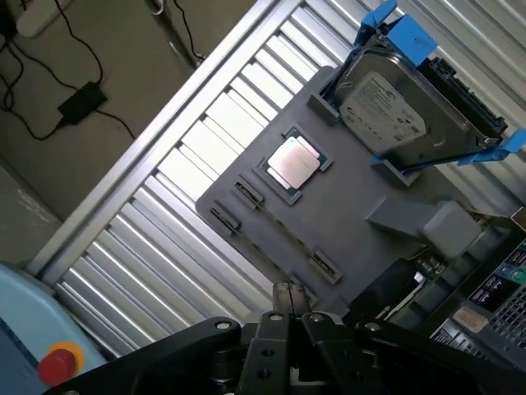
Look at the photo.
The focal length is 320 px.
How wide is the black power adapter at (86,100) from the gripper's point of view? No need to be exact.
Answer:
10 cm
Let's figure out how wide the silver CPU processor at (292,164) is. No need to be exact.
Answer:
5 cm
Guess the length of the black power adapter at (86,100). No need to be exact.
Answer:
19 cm
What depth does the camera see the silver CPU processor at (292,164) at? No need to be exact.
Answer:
33 cm
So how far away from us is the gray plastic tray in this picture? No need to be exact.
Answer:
34 cm
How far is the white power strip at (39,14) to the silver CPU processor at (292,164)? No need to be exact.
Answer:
136 cm
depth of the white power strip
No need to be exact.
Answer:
117 cm
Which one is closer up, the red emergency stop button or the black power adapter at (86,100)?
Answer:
the red emergency stop button
